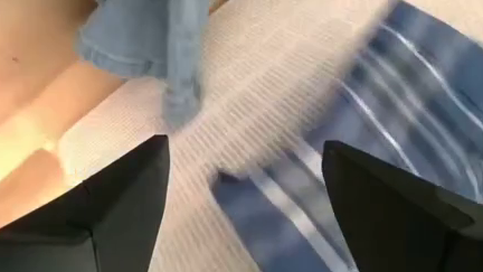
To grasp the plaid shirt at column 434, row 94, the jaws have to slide right.
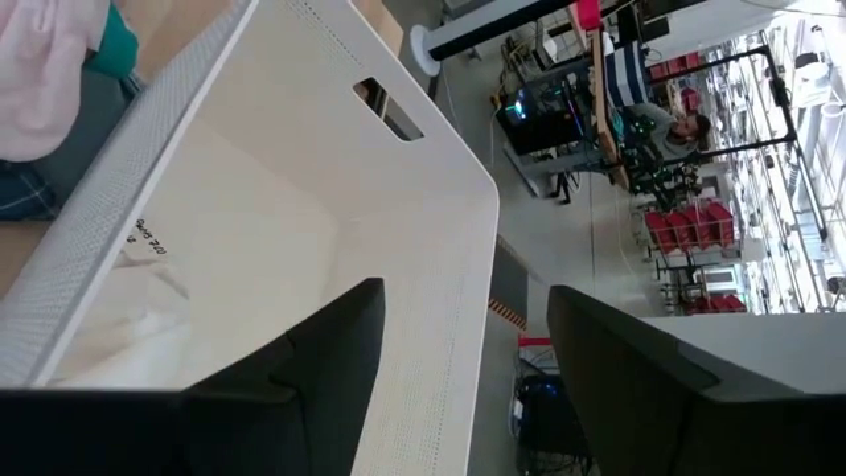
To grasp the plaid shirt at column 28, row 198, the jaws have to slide left.
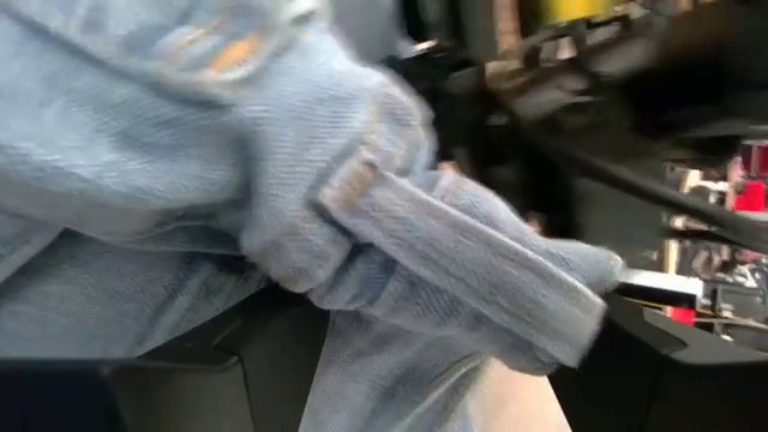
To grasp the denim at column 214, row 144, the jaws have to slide left.
